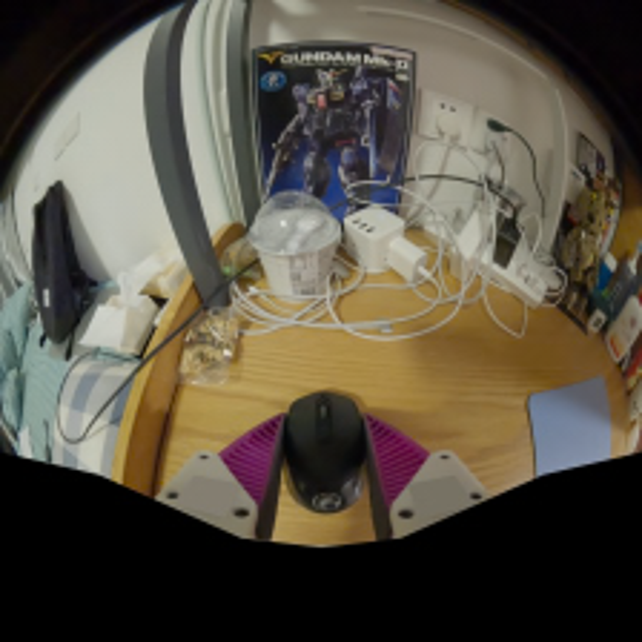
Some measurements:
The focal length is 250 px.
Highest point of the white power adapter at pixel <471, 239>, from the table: 9 centimeters
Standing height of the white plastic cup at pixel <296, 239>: 11 centimeters
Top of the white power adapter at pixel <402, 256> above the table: 5 centimeters
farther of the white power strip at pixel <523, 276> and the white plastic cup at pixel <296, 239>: the white power strip
